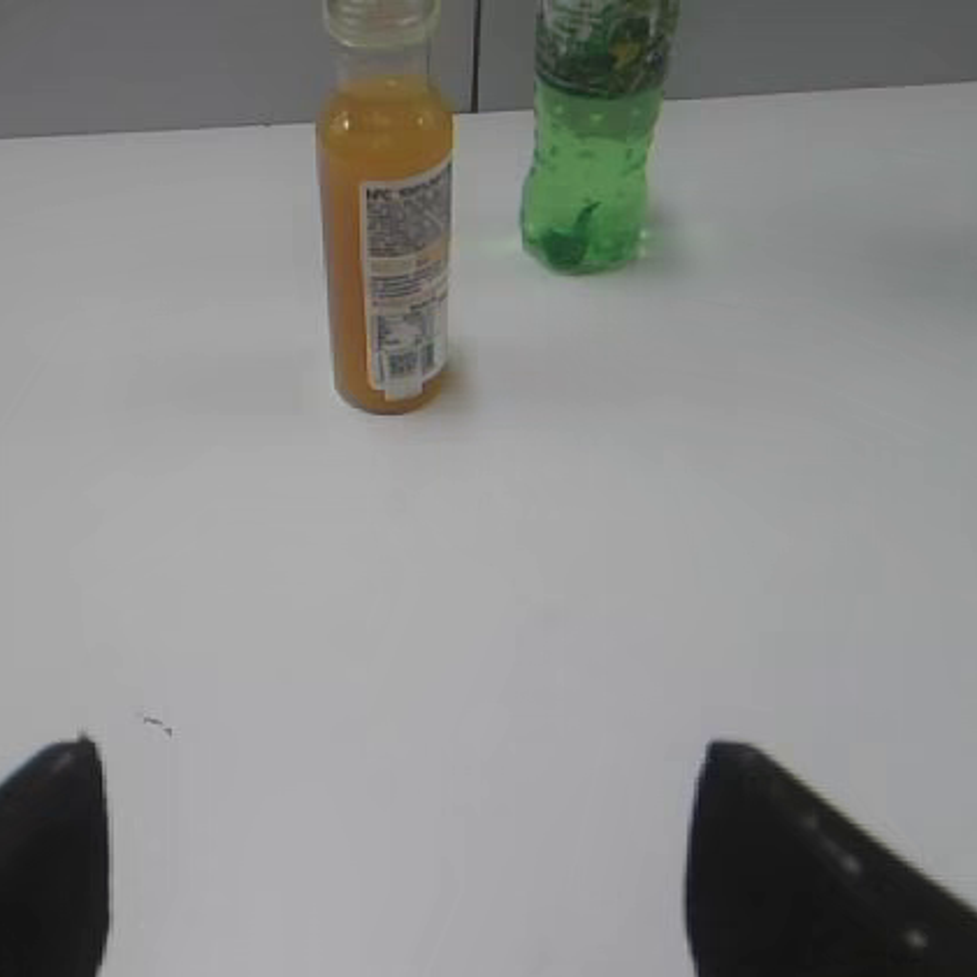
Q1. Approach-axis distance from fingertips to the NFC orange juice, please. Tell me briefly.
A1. 0.344 metres more.

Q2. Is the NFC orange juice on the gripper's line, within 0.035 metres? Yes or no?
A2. yes

